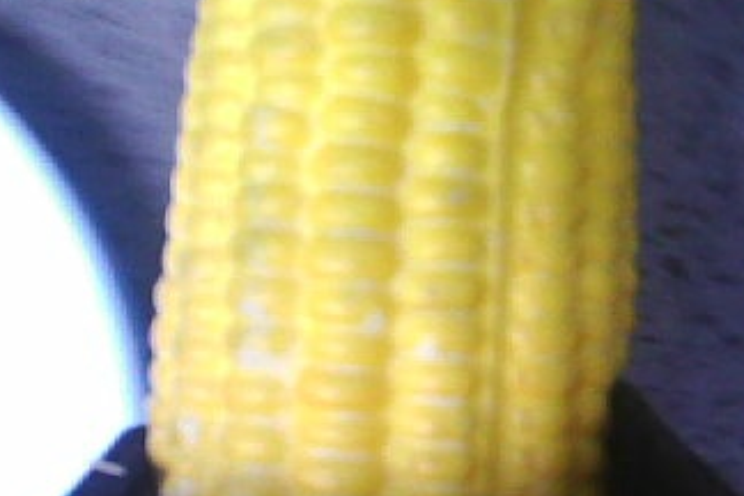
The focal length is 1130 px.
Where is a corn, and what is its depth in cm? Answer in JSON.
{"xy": [393, 292], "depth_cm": 9.2}
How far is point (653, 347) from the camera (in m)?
0.178
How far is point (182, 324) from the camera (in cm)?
9.9
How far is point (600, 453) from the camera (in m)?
0.100
